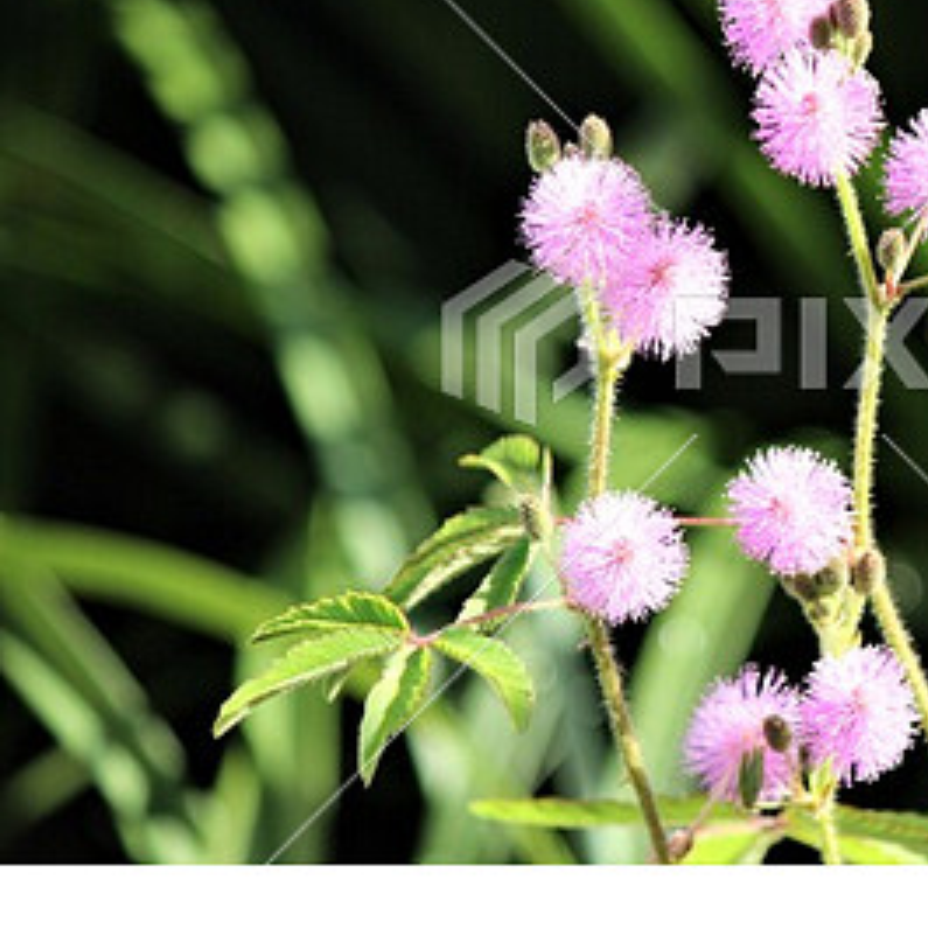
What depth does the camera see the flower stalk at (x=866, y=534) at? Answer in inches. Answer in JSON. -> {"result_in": 14.2}
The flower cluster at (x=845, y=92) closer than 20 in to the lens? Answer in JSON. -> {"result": true}
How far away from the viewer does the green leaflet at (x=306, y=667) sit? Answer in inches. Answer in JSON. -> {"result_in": 14.0}
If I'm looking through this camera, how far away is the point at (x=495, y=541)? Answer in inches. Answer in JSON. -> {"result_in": 14.6}
